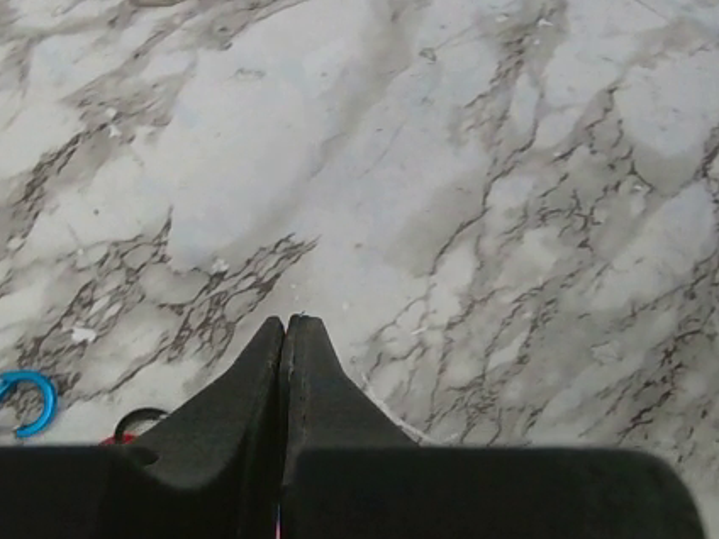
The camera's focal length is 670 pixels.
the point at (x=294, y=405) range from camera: 9.3 centimeters
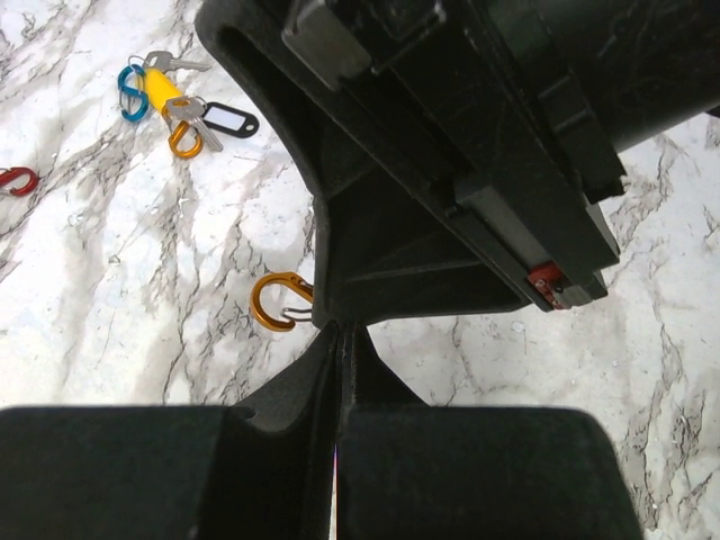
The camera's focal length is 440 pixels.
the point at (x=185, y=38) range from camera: 35.9 centimeters
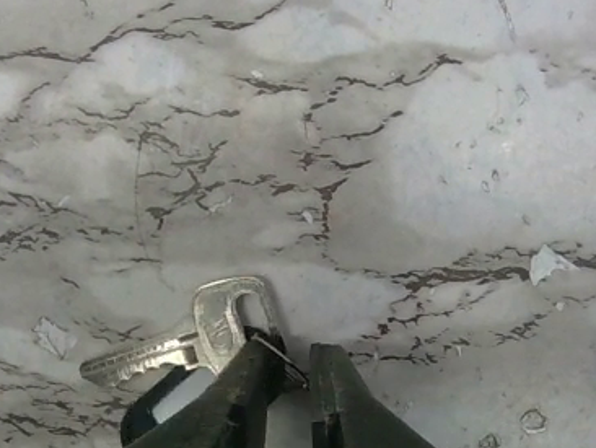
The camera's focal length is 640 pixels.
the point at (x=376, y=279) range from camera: 15.1 centimeters
